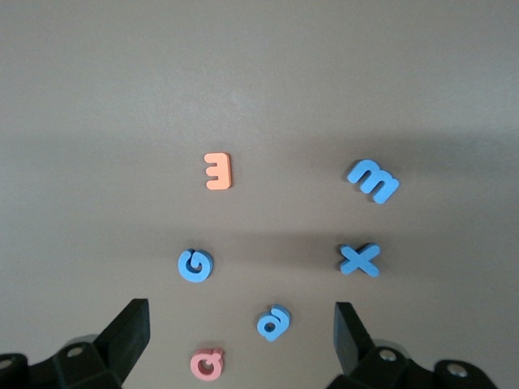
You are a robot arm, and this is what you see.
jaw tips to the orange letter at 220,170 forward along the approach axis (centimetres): 11.6
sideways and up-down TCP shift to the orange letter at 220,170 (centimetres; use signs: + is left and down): [2.6, -7.6]
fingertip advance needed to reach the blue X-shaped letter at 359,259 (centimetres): 10.8
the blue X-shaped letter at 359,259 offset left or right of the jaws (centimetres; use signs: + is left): -9.5
